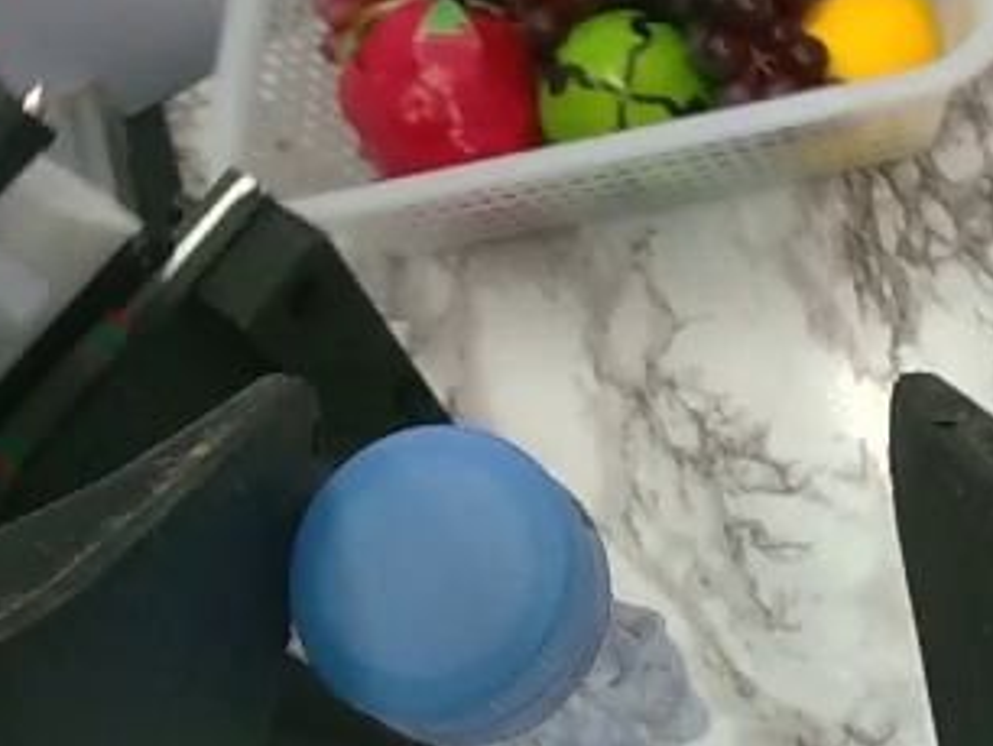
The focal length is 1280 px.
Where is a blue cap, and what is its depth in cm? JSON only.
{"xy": [446, 562], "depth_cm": 13.1}
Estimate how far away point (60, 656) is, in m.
0.083
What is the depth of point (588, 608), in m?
0.135
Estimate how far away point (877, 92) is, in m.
0.479
